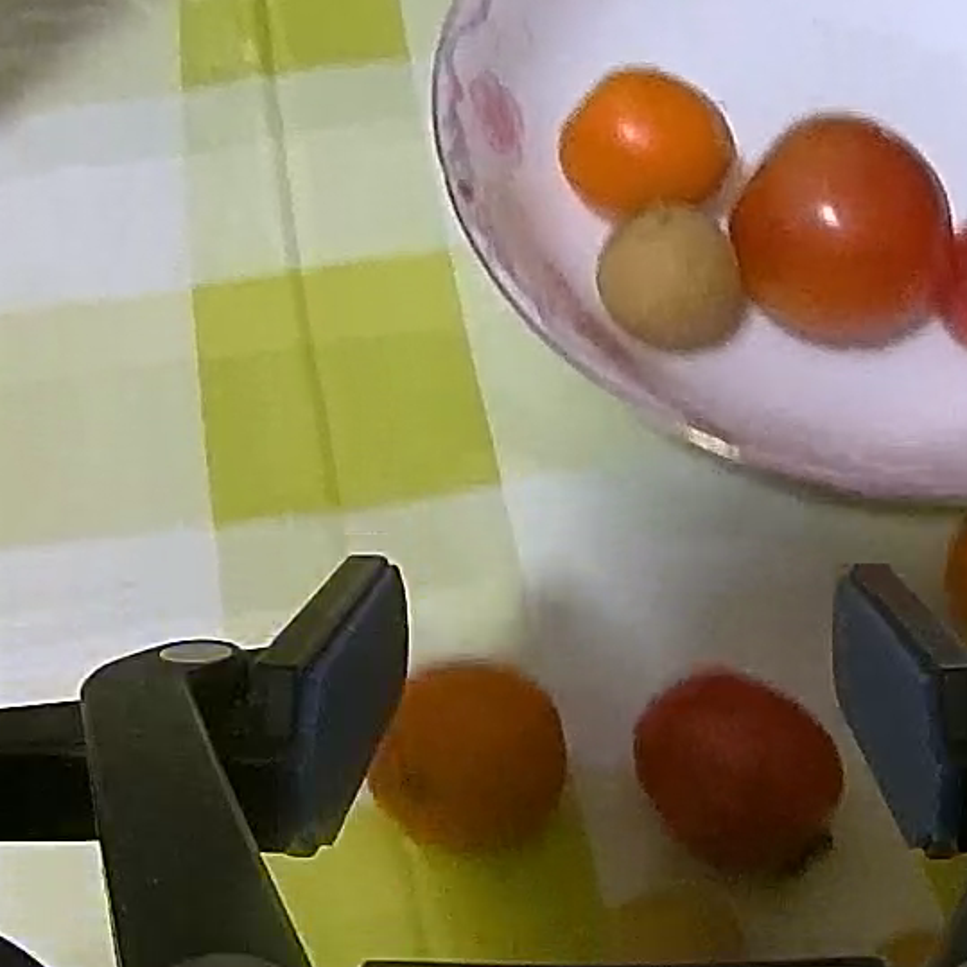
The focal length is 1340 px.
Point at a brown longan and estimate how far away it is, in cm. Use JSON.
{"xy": [666, 278], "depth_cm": 24.4}
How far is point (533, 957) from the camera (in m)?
0.201
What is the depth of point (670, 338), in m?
0.251
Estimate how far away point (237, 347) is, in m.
0.264
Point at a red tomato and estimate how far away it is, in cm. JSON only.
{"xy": [734, 768], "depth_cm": 20.2}
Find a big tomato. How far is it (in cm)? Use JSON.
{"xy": [836, 230], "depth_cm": 24.5}
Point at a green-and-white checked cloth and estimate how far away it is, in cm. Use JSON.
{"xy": [94, 329], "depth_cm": 26.3}
